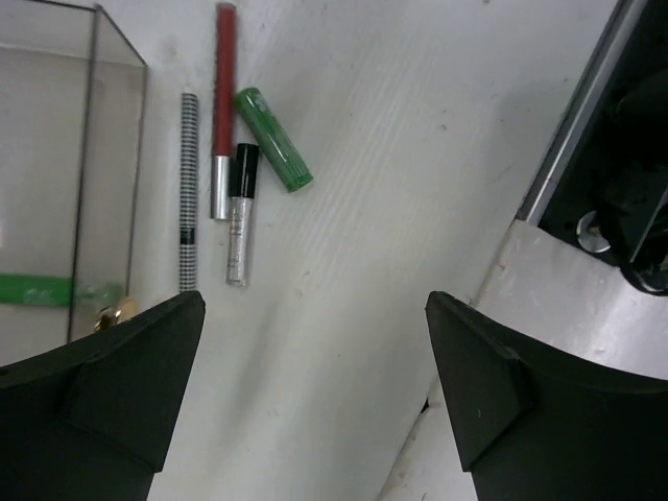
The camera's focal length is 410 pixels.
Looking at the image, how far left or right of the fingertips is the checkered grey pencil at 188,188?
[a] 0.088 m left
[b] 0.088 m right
a
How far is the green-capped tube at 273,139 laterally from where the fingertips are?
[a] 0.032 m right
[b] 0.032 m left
b
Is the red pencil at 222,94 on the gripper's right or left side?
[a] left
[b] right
a
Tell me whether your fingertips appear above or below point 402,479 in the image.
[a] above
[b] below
a
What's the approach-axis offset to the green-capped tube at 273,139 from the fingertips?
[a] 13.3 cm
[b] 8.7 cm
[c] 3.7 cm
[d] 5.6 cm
a
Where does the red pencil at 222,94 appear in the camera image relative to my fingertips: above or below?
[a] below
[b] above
b
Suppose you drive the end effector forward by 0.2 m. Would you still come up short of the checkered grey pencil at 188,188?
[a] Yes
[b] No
b
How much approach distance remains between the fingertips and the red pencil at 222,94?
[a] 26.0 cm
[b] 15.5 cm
b
